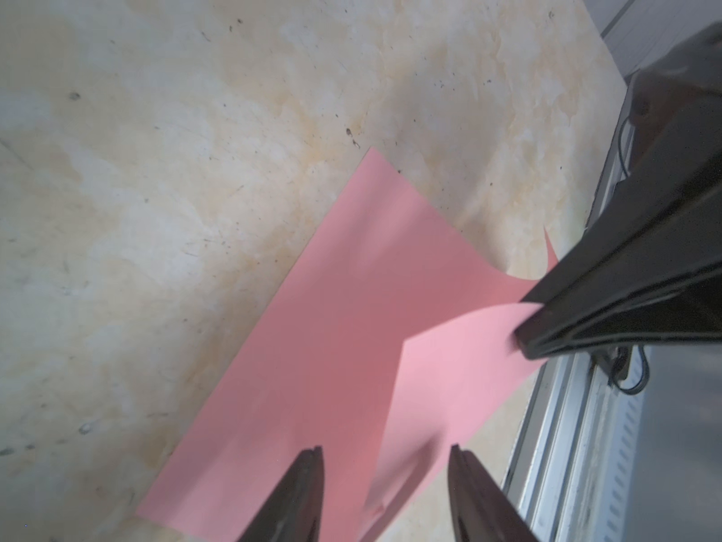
distance point (595, 86) to point (122, 299) (mm) ... 467
depth of point (122, 299) (mm) ... 117
point (35, 27) camera range (mm) ... 121
